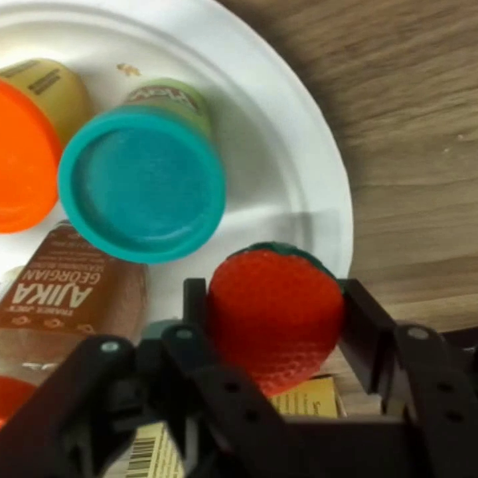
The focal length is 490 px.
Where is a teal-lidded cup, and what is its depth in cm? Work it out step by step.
Position in the image: (142, 178)
Endpoints: (60, 197), (218, 155)
Size in the image = sqrt((218 - 60)^2 + (197 - 155)^2) = 163 px
Real size ≈ 4.9 cm
Distance from the camera = focal length * real size / size in the image = 490 * 4.9 / 163 = 14.7 cm
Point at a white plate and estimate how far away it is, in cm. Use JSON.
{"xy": [180, 38], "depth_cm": 15.6}
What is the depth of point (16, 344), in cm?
15.6
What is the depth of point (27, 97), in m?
0.141
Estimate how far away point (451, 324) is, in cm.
22.4
